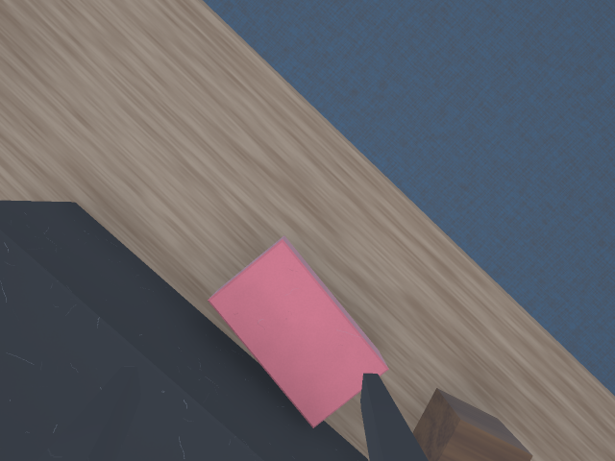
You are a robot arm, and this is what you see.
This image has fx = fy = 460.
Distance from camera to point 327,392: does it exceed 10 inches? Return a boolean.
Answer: False
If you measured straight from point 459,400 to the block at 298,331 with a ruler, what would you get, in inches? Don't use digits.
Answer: Four inches.
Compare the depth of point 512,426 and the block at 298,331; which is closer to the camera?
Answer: The block at 298,331.
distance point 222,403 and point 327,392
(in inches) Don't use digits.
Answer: Two inches.
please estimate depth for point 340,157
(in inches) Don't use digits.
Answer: Nine inches.
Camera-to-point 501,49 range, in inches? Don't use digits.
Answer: Thirty-nine inches.
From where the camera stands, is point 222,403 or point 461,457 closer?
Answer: Point 222,403.
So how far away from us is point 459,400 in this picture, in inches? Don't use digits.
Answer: Nine inches.
